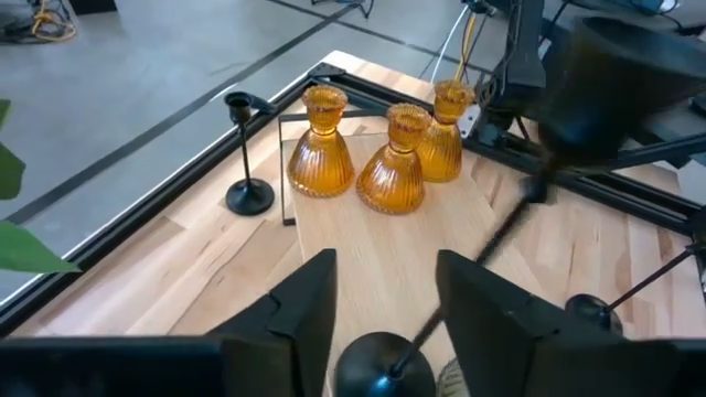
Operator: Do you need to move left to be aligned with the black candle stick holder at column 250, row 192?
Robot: yes
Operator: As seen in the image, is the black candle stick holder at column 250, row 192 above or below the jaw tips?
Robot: above
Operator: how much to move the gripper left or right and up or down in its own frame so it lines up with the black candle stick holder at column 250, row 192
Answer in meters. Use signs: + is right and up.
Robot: (-0.164, -0.108)
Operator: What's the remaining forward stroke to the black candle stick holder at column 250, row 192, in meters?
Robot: 0.394
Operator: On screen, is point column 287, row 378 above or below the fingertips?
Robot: below
